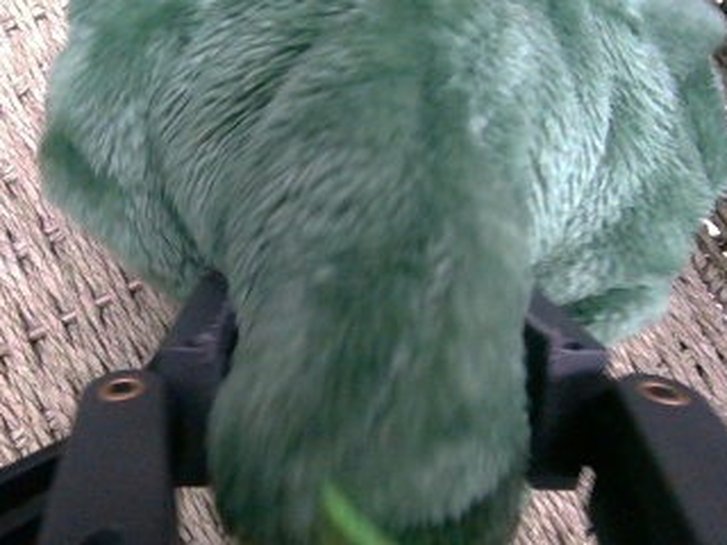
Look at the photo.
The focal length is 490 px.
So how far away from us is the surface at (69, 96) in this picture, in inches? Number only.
3.4

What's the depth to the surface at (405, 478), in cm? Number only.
6.5

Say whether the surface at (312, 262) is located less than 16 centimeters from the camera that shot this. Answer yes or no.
Yes.

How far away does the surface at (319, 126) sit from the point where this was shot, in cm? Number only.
7.6

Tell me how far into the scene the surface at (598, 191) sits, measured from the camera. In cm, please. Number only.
9.5

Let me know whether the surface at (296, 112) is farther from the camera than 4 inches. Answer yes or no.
No.

